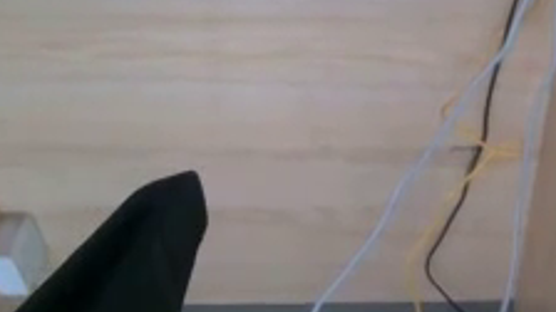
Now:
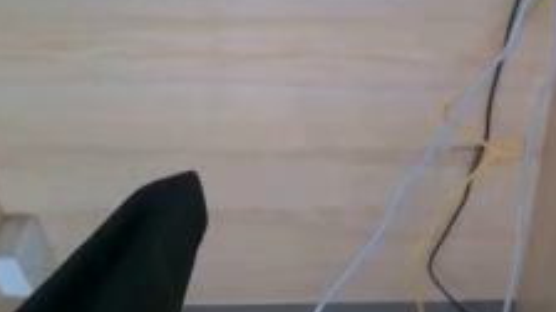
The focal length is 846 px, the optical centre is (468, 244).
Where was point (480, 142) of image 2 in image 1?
[478, 142]
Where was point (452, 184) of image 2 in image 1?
[450, 184]
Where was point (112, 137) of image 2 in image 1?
[109, 136]
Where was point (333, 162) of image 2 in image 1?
[331, 161]
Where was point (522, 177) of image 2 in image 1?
[520, 177]
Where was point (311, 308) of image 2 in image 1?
[308, 307]
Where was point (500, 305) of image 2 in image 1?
[497, 305]
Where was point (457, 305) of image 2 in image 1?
[455, 305]
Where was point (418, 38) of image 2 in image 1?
[416, 38]
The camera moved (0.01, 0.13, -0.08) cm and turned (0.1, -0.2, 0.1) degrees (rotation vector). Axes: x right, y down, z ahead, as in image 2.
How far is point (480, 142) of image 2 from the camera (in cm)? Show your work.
In image 1: (478, 142)
Lens distortion: small
With the camera's turn undone = (478, 142) rotated by (-0.1, 0.2, -0.1) degrees = (481, 143)
Shift in x = 481 - 480 = 1 px, too small to triangulate
Depth ~ 105.7 cm
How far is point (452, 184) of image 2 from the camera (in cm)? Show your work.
In image 1: (450, 184)
Lens distortion: small
With the camera's turn undone = (450, 184) rotated by (-0.1, 0.2, -0.1) degrees = (453, 186)
Shift in y = 186 - 184 = 2 px, too small to triangulate
Depth ~ 110.4 cm
